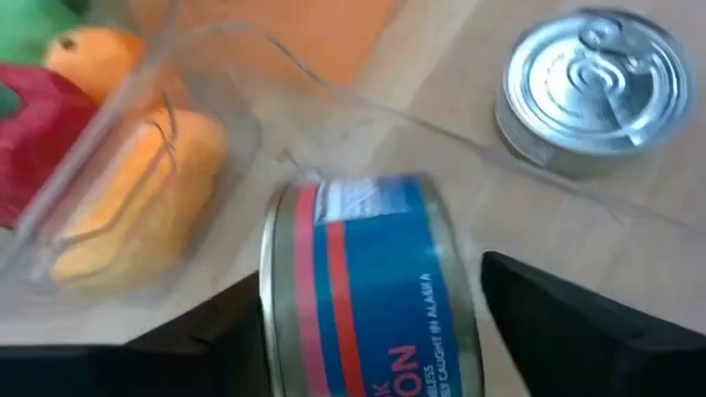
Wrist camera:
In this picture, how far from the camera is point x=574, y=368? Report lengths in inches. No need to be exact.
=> 3 inches
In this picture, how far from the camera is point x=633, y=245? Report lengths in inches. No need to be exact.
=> 7 inches
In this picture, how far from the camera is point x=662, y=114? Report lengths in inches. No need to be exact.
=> 7 inches
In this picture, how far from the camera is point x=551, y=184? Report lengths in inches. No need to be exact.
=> 8 inches
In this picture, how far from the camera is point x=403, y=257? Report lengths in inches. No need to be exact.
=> 3 inches
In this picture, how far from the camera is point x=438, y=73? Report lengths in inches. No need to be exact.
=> 9 inches
